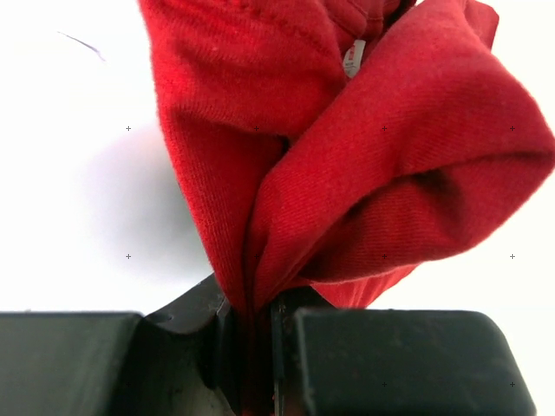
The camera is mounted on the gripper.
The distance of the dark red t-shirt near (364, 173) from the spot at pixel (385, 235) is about 0.019m.
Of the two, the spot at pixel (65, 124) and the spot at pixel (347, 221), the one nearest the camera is the spot at pixel (347, 221).
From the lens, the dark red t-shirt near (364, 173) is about 0.082m away.
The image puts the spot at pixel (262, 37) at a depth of 0.081m.
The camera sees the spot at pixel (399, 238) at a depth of 0.090m.
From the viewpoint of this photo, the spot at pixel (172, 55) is 0.074m away.
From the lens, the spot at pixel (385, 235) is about 0.091m away.
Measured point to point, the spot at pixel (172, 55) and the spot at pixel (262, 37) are 0.022m apart.
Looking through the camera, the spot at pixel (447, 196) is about 0.089m away.
